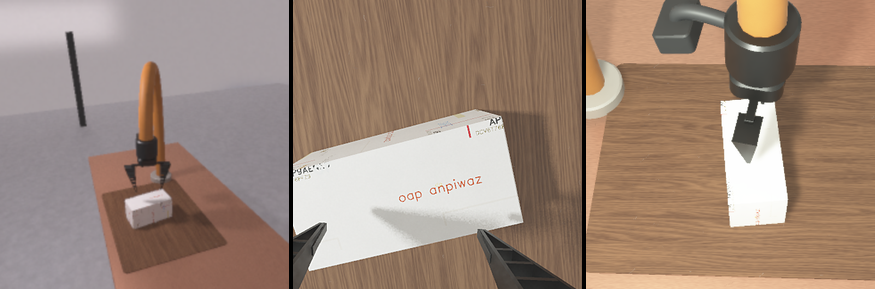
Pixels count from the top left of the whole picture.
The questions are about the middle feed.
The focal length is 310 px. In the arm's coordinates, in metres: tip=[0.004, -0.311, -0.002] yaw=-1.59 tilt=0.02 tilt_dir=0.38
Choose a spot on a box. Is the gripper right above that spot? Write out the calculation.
Box: at (404, 188)
Going straight down, the gripper lands at: (402, 205)
Offset right in the image: about 0.001 m
Offset up in the image: about 0.011 m
Image right, in the arm's axes = (cos(yaw), sin(yaw)) = (cos(-1.59), sin(-1.59)) = (-0.019, -1.000)
Image up, in the arm's axes = (-sin(yaw), cos(yaw)) = (1.000, -0.019)
Move = offset right * image right + offset up * image up = 0.001 * (-0.019, -1.000) + 0.011 * (1.000, -0.019) = (0.011, -0.001) m
Target = tip + move = (0.004, -0.311) + (0.011, -0.001) = (0.015, -0.312) m
Length of the move = sqrt(0.011^2 + (-0.001)^2) = 0.011 m
Lined up (within 0.02 m)? 0.011 < 0.02, so yes
